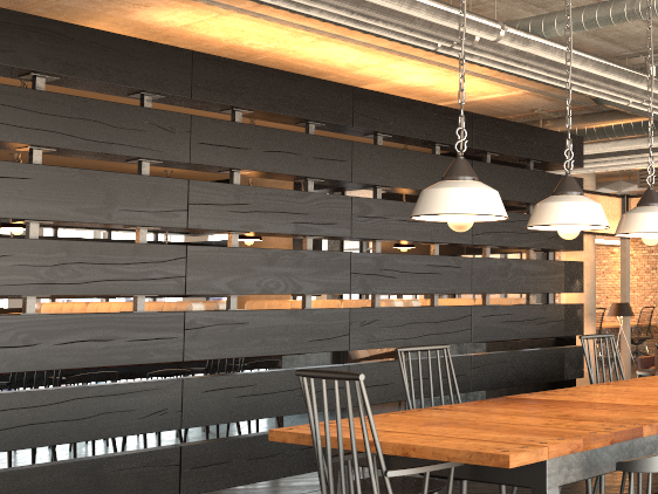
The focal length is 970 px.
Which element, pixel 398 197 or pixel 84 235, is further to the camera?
pixel 84 235

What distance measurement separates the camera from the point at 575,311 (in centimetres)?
860

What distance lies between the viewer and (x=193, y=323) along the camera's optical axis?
6.22 meters

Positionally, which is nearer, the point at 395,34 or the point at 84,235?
the point at 395,34

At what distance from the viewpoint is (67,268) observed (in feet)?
19.0

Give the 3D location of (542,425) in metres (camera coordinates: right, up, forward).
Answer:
(0.77, -0.66, 3.55)

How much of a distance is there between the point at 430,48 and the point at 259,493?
9.71 ft

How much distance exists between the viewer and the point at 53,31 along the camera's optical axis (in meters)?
5.76

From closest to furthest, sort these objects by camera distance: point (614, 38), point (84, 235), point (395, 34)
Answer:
point (395, 34), point (614, 38), point (84, 235)

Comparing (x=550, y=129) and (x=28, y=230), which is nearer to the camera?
(x=28, y=230)

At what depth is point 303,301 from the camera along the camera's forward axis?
22.6 feet

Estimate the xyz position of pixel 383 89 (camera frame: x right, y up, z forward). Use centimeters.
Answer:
(47, 139, 882)

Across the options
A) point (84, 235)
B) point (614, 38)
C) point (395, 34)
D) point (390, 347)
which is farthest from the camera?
point (84, 235)

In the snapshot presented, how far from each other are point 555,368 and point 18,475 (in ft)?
14.4

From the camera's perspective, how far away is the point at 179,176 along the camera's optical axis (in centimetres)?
1228

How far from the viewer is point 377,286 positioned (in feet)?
23.4

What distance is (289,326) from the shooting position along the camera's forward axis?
6.65 meters

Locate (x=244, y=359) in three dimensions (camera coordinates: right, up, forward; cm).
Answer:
(-48, -70, 650)

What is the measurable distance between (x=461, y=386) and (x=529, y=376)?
829 mm

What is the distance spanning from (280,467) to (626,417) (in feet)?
10.8

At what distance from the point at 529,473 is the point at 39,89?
12.3ft

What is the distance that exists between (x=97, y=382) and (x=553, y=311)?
3.95m

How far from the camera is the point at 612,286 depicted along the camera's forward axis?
19282 mm
